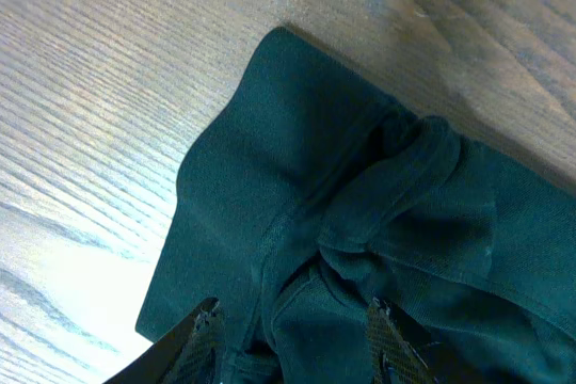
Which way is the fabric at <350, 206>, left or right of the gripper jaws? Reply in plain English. The fabric at <350, 206> lies to the gripper's right.
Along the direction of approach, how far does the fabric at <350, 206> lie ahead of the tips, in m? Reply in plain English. Only counting the approach direction, the fabric at <350, 206> is forward of the fingertip plane by 0.082 meters.
